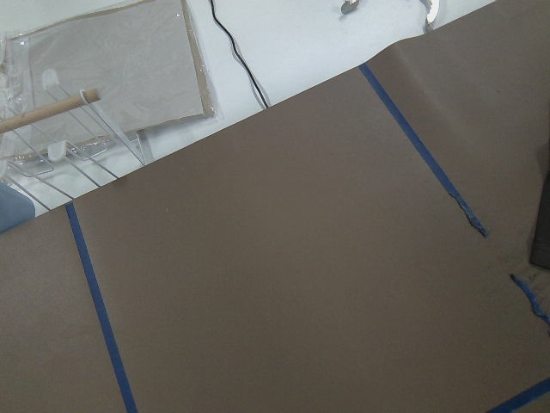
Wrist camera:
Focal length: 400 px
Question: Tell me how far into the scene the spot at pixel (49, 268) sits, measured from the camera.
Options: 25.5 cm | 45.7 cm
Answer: 45.7 cm

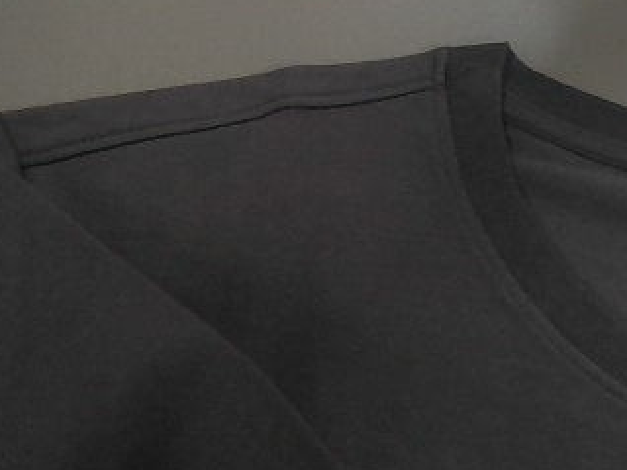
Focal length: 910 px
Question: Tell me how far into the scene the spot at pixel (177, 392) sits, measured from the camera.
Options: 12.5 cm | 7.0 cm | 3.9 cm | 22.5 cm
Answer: 22.5 cm

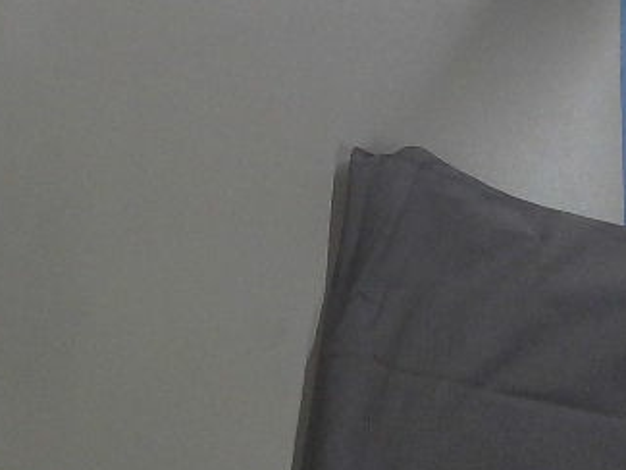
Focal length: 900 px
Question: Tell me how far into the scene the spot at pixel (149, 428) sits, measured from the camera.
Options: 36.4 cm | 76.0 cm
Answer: 36.4 cm

